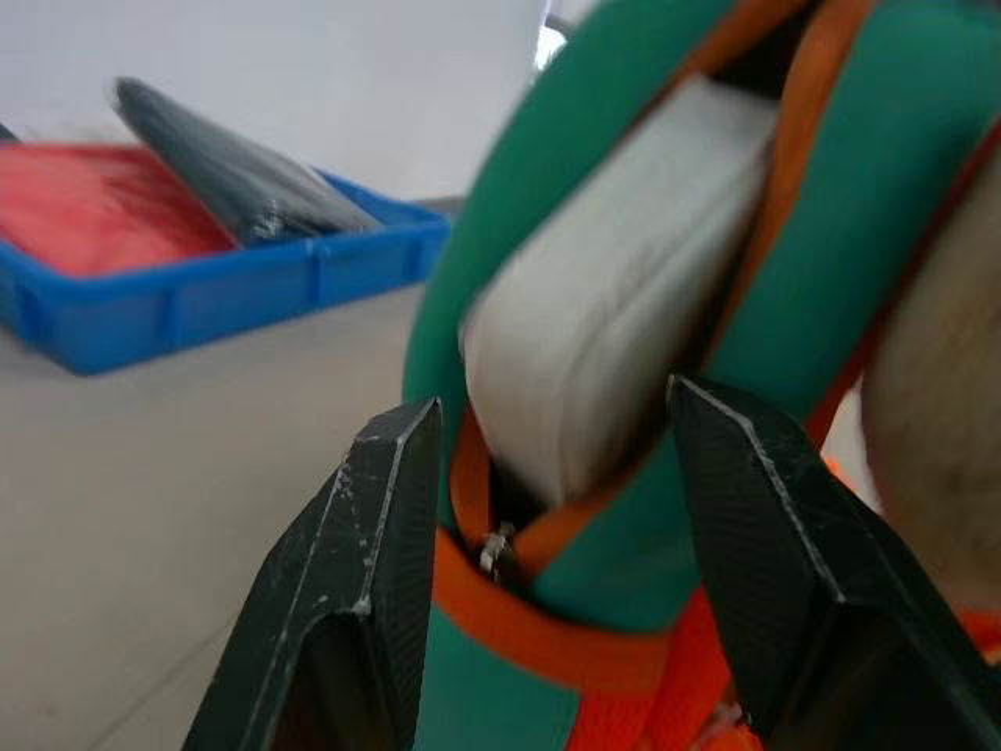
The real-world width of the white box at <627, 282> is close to 2.9 cm.
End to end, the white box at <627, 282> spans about 7.2 cm.
